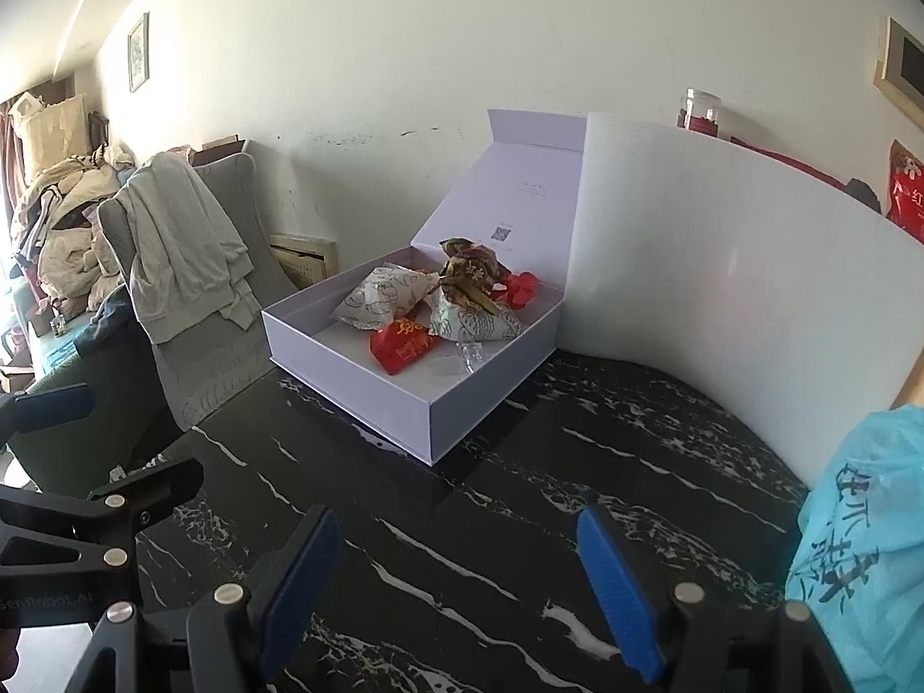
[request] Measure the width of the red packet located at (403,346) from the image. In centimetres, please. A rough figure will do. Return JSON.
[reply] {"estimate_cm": 6}
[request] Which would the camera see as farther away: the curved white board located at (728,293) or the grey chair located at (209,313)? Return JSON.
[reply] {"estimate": "grey chair"}
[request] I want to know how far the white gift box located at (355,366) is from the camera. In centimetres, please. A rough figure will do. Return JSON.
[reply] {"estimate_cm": 30}
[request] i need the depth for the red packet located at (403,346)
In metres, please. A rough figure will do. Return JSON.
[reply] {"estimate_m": 0.38}
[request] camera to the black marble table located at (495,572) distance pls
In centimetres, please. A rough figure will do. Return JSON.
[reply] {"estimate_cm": 23}
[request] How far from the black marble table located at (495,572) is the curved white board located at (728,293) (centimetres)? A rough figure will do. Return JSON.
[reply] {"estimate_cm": 30}
